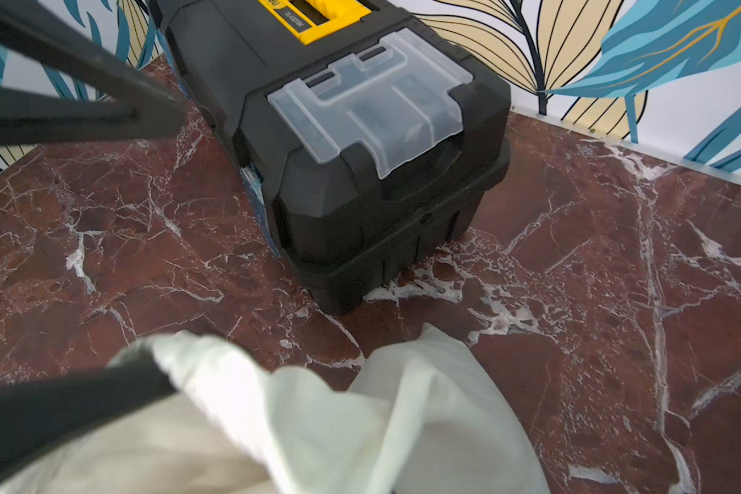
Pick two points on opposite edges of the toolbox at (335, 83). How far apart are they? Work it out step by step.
Physical span ~ 18.8 cm
Edge pixels: (229, 156), (423, 24)
Span in the image = sqrt((423 - 229)**2 + (156 - 24)**2) = 235 px
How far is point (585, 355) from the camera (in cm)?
32.6
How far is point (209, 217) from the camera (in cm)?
44.9
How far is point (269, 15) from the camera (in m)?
0.340
